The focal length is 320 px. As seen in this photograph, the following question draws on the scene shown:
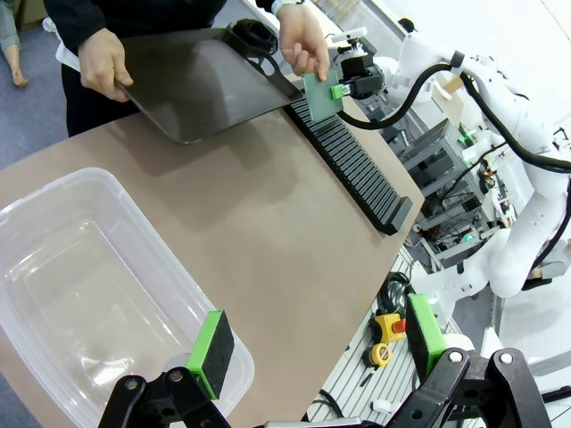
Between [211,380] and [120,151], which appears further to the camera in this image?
[120,151]

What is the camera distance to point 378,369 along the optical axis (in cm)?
79.7

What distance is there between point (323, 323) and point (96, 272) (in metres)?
0.403

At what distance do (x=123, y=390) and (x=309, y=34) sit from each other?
1.726 feet

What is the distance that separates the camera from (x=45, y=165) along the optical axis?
389 mm

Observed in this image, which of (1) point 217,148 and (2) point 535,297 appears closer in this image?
(1) point 217,148

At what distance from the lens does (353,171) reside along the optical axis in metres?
0.842

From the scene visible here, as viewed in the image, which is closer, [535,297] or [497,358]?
[497,358]

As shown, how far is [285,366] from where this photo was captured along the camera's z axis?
19.51 inches

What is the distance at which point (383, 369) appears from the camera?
805 mm

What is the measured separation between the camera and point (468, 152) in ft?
6.282

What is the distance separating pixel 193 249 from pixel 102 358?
0.221m

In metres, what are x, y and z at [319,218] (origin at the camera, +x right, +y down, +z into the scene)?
(0.076, -0.002, 0.708)

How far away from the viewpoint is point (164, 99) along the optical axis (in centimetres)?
50.2

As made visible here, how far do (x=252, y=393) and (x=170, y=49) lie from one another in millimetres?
656

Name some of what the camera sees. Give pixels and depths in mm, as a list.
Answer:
- box [89, 294]: 365 mm

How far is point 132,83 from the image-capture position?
444 mm

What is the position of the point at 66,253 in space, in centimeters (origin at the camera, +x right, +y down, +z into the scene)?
(-29.6, 4.7, 36.6)
